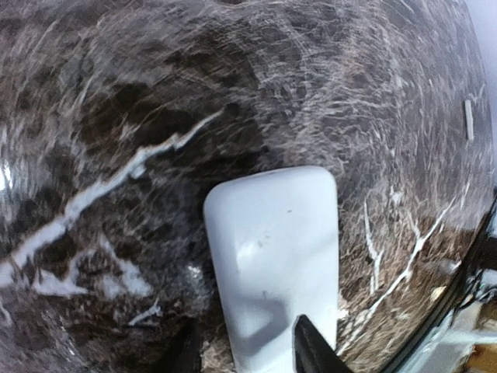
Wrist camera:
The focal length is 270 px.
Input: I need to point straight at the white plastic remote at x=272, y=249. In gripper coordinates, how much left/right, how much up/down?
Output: The gripper should go 0.3 inches to the right and 1.2 inches up.
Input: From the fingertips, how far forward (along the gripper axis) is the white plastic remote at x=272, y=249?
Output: 0.4 inches ahead.
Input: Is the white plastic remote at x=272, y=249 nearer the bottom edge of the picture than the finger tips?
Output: No.
